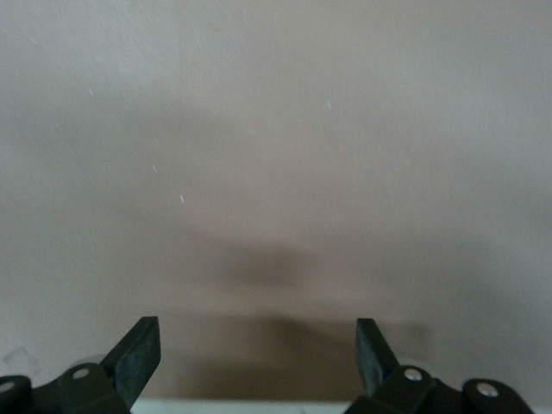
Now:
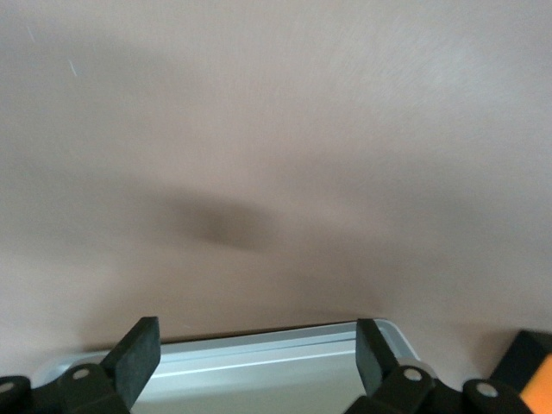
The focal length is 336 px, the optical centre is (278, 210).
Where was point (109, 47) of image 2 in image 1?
[218, 180]
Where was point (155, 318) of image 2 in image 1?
on the gripper
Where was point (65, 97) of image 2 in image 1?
[169, 216]
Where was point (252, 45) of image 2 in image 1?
[346, 189]
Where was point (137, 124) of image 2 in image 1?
[227, 247]
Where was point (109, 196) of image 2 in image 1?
[185, 308]
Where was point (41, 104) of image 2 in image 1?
[147, 221]
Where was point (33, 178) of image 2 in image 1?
[121, 283]
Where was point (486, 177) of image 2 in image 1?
out of view
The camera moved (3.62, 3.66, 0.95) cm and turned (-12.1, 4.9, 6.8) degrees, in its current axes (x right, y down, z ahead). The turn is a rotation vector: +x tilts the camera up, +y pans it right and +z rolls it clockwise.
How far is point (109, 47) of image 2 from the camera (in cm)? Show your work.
Match in image 1: (218, 180)
Lens distortion: small
Corrected for the turn = (218, 180) rotated by (12.1, -4.9, -6.8) degrees = (177, 114)
Parallax in x = 177 - 109 = 68 px
Pixels from centre = 177 - 278 = -101 px
Depth = (focal length * move right - pixels from centre * move ahead) / parallax = (336 * 3.62 - (-101) * 0.95) / 68 = (1216.32 - (-95.95)) / 68 = 1312.27 / 68 = 19.3 cm
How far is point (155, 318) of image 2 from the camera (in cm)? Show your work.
Match in image 1: it moves with the camera, so can't triangulate
Depth: about 14.9 cm
